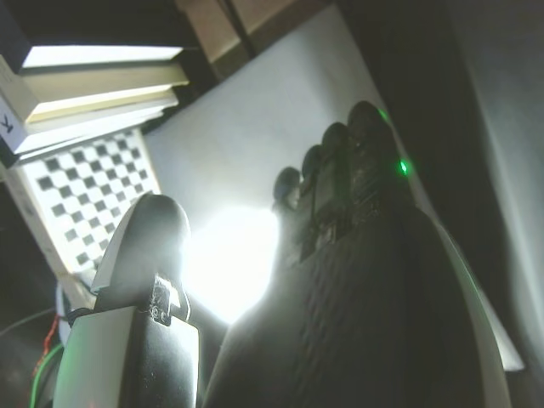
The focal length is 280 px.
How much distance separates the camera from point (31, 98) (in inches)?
6.52

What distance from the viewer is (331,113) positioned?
28.4cm

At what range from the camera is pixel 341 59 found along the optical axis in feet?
0.917
